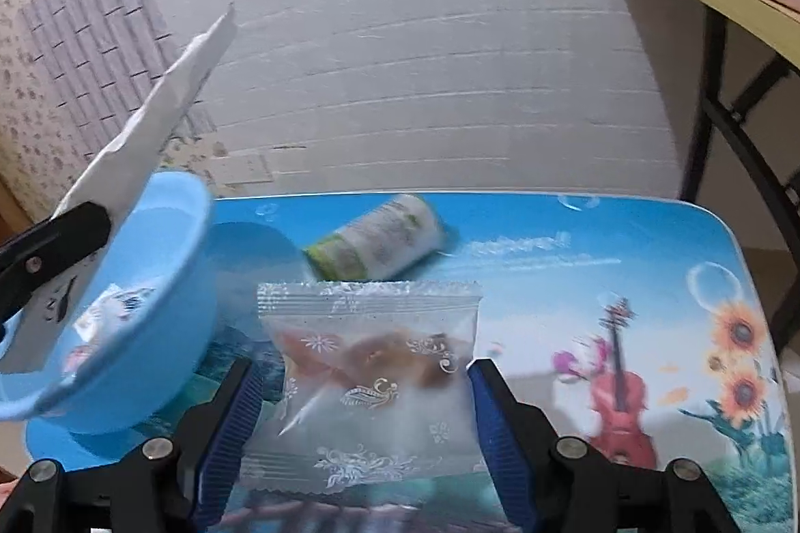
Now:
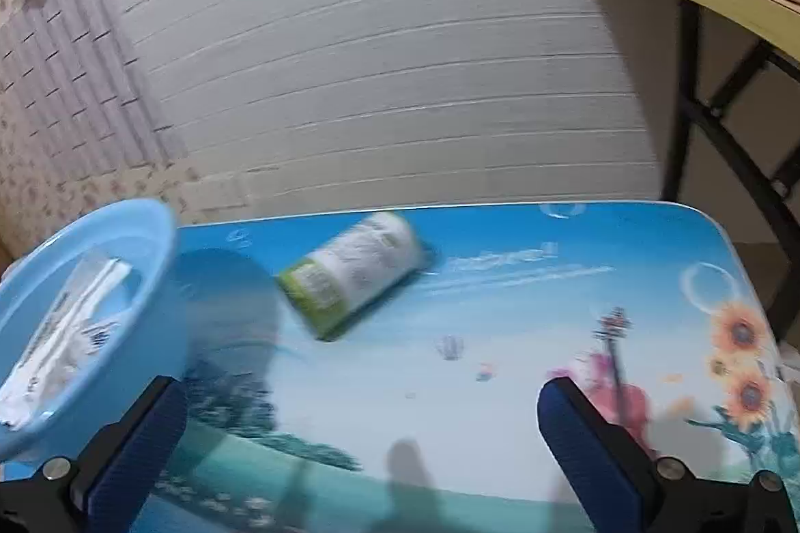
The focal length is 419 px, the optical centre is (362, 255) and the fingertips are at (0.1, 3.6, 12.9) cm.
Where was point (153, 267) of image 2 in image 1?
[188, 237]
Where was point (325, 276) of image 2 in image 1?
[352, 252]
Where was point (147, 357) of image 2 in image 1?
[179, 324]
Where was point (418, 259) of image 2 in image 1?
[439, 240]
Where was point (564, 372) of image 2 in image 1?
[568, 354]
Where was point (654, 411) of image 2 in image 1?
[651, 398]
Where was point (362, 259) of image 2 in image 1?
[386, 238]
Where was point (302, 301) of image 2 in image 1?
[327, 275]
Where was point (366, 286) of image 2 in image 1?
[388, 263]
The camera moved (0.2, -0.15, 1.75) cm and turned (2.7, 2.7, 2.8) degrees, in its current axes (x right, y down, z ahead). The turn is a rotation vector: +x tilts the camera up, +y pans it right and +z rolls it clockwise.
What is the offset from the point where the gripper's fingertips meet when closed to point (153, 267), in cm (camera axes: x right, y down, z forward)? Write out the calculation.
Match in image 1: (188, 237)
Lens distortion: too large to triangulate
Estimated depth ≈ 22.0 cm
Right of the camera ≈ -12.0 cm
Down from the camera ≈ 0.6 cm
From the fingertips = (right, down, depth) - fingertips = (-12.0, 0.6, 22.0) - (0.1, 3.6, 12.9) = (-12.1, -3.0, 9.1) cm
Between the fingers? no
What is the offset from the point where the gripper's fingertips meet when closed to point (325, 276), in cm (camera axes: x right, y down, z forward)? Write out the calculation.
Match in image 1: (352, 252)
Lens distortion: small
With the camera's turn undone = (352, 252) rotated by (-2.7, -2.7, -2.8) degrees = (333, 273)
Disparity in x = 333 - 325 = 8 px, too small to triangulate
Estimated depth ≈ 25.9 cm
Right of the camera = (x - centre x) * depth / focal length = (325 - 362) * 25.9 / 419 = -2.3 cm
Down from the camera = (y - centre y) * depth / focal length = (276 - 255) * 25.9 / 419 = 1.3 cm
From the fingertips = (right, down, depth) - fingertips = (-2.3, 1.3, 25.9) - (0.1, 3.6, 12.9) = (-2.4, -2.3, 13.0) cm
Between the fingers? no
